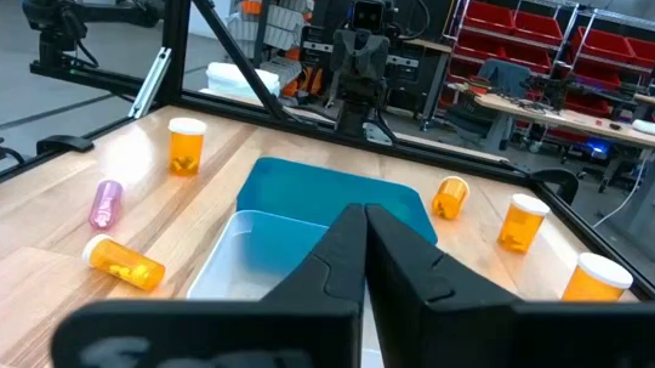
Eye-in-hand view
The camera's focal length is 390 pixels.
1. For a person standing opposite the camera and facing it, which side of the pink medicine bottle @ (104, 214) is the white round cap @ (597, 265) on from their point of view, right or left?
Left
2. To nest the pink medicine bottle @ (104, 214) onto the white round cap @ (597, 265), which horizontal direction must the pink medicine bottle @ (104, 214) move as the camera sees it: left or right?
Right
